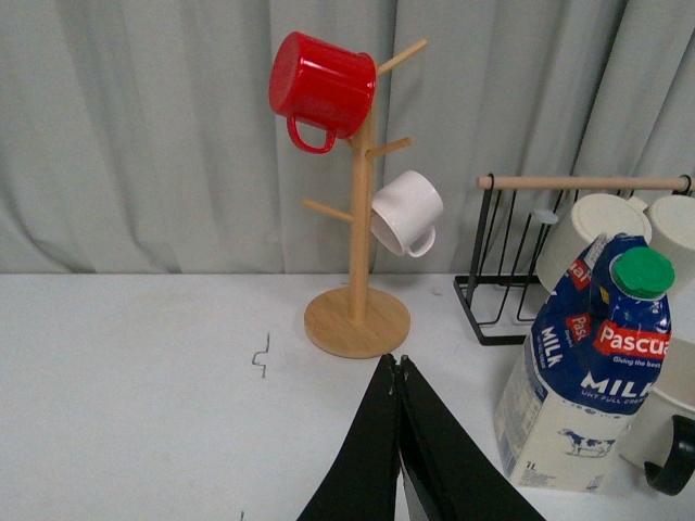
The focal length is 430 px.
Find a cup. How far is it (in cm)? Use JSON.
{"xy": [406, 206], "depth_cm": 45.0}
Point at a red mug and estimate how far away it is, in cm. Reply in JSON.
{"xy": [321, 81], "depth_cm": 34.0}
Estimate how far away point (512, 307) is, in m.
0.551
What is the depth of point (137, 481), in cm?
34.9
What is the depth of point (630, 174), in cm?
52.8
